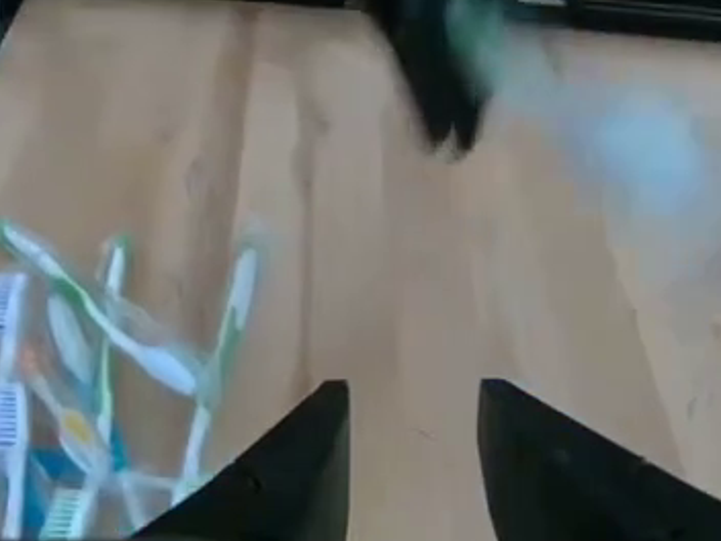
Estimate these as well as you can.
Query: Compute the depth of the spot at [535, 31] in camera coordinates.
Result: ~57.4 centimeters.
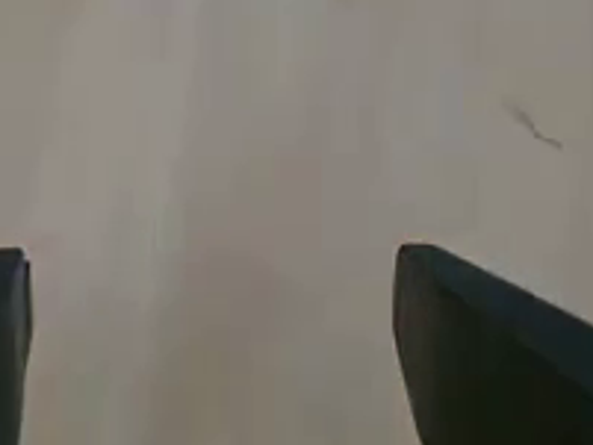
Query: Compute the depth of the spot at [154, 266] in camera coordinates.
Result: ~16.3 centimeters.
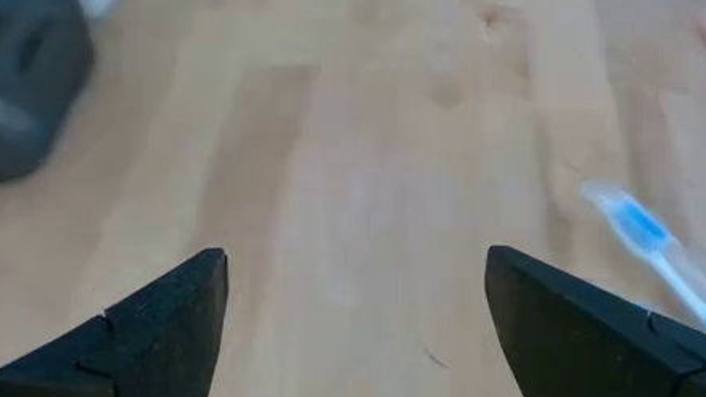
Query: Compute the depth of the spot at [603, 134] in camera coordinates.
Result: ~31.4 centimeters.
